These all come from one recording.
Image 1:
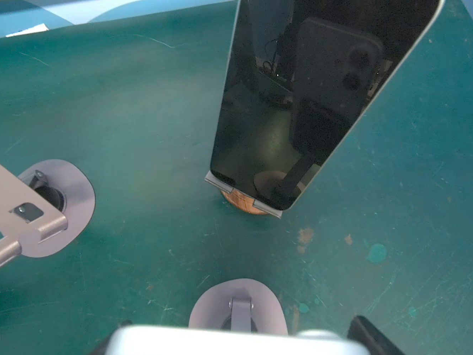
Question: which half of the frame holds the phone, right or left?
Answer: right

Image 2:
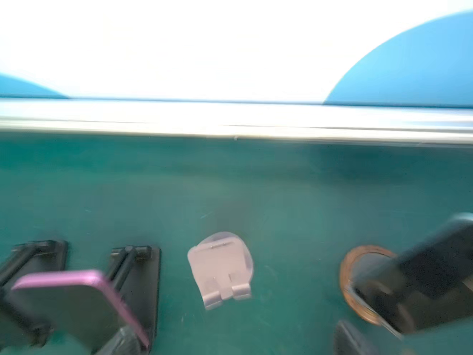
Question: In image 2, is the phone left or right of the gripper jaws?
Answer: right

